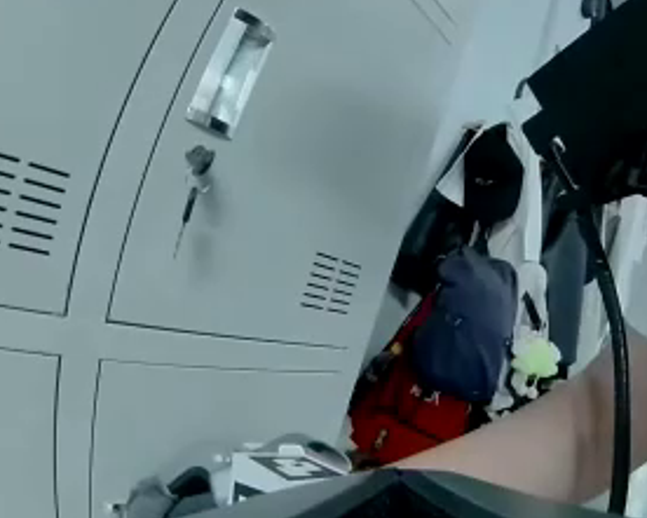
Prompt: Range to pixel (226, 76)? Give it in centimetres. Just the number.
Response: 27.0

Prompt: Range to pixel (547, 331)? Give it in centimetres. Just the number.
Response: 74.8

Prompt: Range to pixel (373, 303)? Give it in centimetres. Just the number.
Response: 40.9

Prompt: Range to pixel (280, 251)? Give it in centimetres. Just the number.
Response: 33.0

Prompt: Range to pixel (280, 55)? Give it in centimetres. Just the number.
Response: 29.0

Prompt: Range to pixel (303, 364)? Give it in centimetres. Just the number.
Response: 36.8

